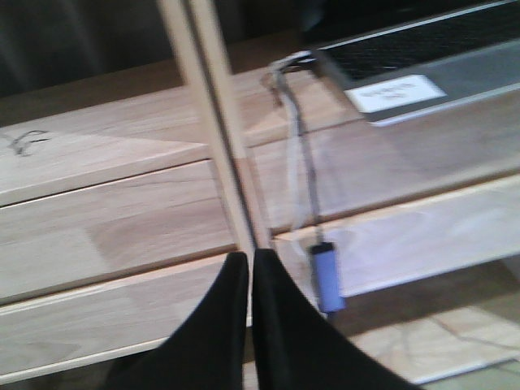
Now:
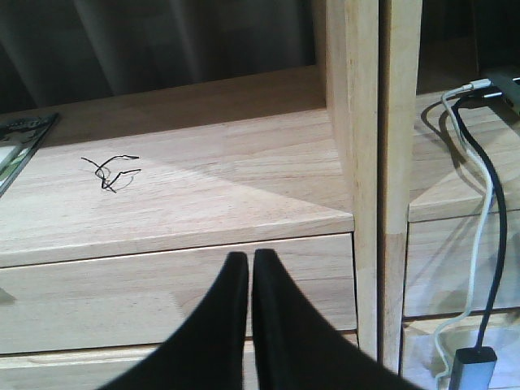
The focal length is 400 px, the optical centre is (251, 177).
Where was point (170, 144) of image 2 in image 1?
[74, 119]
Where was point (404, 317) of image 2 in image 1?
[269, 229]
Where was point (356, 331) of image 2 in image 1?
[235, 244]
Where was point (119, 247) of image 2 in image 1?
[33, 191]
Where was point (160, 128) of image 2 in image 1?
[66, 110]
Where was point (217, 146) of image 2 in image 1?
[113, 115]
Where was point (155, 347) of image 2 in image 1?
[79, 283]
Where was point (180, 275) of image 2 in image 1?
[88, 211]
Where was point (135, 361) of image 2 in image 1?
[64, 300]
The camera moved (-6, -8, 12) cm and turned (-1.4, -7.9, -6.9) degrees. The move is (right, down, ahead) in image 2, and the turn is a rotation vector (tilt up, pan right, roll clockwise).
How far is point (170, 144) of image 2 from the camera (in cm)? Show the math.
Match in image 1: (74, 119)
Lens distortion: small
Corrected for the turn = (74, 119) rotated by (1.4, 7.9, 6.9) degrees = (144, 95)
Shift in y = 95 - 144 = -49 px
Pixels from centre = 95 - 177 = -82 px
Depth = (focal length * move down - pixels from centre * move ahead) / shift = (400 * (-8) - (-82) * 12) / (-49) = (-3200 - (-984)) / (-49) = -2216 / (-49) = 45.2 cm
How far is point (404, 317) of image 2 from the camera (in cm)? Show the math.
Match in image 1: (269, 229)
Lens distortion: small
Corrected for the turn = (269, 229) rotated by (1.4, 7.9, 6.9) degrees = (319, 225)
Shift in y = 225 - 317 = -92 px
Pixels from centre = 225 - 177 = 48 px
Depth = (focal length * move down - pixels from centre * move ahead) / shift = (400 * (-8) - 48 * 12) / (-92) = (-3200 - 576) / (-92) = -3776 / (-92) = 41.0 cm
